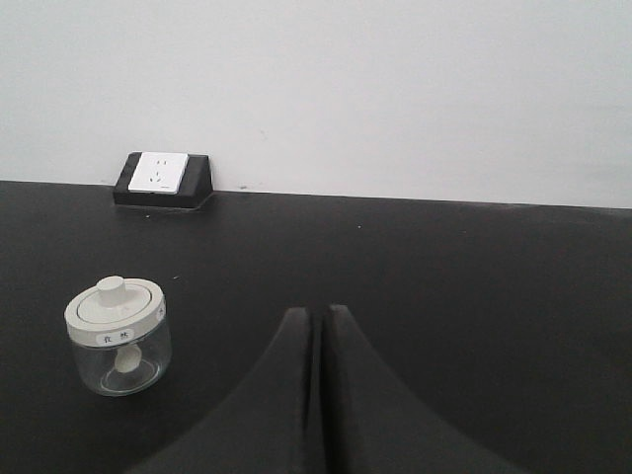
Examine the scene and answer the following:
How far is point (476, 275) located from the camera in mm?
618

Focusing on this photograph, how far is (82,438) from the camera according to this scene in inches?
15.34

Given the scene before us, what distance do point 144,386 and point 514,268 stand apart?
47.2 cm

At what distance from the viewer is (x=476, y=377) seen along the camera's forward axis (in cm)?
44.8

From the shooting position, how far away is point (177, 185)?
820 mm

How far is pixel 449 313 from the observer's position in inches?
21.30

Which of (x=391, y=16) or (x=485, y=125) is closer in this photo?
(x=391, y=16)

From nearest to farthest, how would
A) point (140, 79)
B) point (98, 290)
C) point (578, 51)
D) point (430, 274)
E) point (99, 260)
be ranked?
point (98, 290)
point (430, 274)
point (99, 260)
point (578, 51)
point (140, 79)

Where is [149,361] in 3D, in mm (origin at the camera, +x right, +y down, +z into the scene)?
(-145, 121, 417)

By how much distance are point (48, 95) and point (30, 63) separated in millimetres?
59

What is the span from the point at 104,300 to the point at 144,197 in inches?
17.37

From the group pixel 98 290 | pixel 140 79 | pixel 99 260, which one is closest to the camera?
pixel 98 290

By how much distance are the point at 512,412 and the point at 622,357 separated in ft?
0.493

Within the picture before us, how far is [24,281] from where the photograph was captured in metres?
0.611

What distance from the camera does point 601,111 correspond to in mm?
761

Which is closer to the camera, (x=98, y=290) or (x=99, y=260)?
(x=98, y=290)

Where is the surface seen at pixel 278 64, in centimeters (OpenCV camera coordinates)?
(-6.2, -25.8, 78.8)

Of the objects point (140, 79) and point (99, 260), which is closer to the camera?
point (99, 260)

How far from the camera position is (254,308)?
0.550 meters

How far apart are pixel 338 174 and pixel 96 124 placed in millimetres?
450

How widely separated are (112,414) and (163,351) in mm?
64

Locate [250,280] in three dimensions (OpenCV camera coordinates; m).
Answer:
(-0.084, 0.075, 0.607)

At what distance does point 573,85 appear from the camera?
2.457 ft
